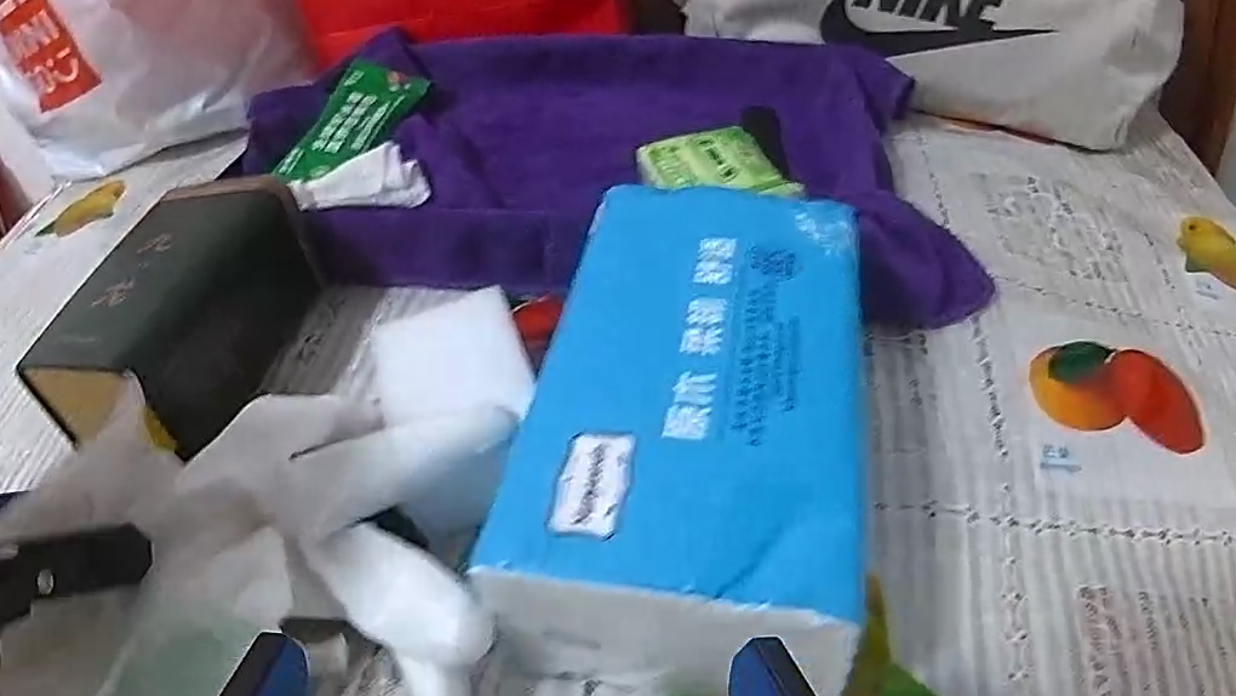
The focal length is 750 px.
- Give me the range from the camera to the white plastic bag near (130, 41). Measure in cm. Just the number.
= 39.9
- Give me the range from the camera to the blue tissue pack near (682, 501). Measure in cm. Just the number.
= 16.0
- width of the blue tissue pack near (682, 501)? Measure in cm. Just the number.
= 8.3
